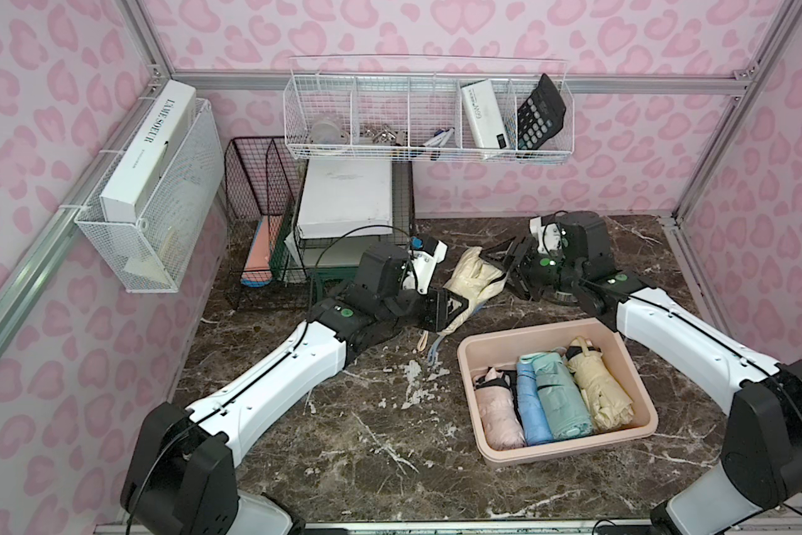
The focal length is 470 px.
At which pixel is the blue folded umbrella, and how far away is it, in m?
(537, 430), 0.793 m
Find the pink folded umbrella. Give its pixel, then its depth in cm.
(503, 419), 81.6 cm
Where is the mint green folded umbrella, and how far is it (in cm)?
(565, 413), 76.8 cm
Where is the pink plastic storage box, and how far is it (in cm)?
(545, 388), 82.1 cm
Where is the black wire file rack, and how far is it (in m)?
(278, 251), 1.076 m
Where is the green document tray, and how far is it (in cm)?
(344, 255), 62.6 cm
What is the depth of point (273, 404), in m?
0.485
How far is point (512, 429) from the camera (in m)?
0.810
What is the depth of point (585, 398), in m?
0.805
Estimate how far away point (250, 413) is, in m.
0.458
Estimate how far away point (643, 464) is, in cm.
83.7
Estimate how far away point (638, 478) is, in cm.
82.2
